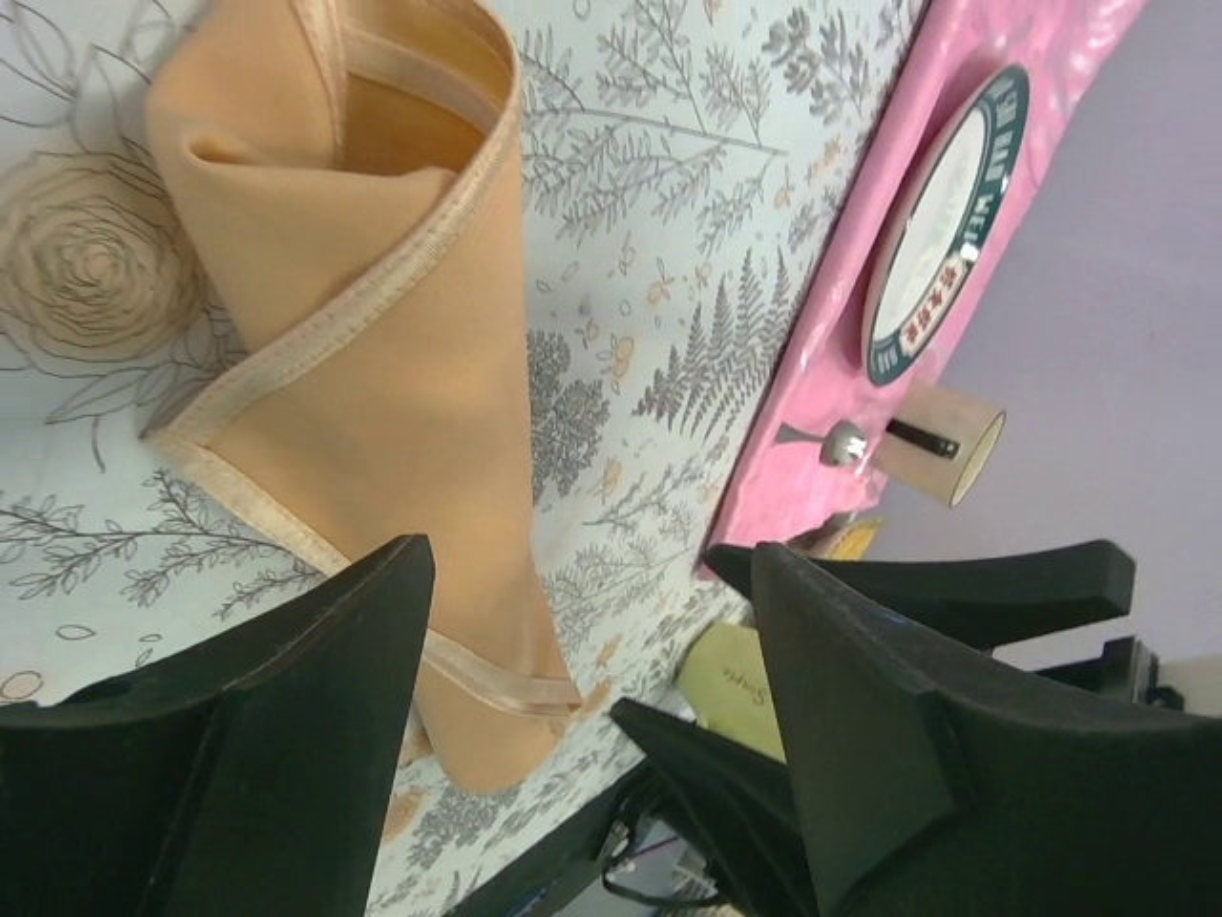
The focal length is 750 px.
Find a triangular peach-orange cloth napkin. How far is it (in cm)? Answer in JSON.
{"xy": [337, 153], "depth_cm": 14.4}
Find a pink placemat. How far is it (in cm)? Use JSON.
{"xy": [783, 495], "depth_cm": 51.5}
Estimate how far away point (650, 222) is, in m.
0.26
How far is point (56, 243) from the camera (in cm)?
12.6
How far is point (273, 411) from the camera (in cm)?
14.7
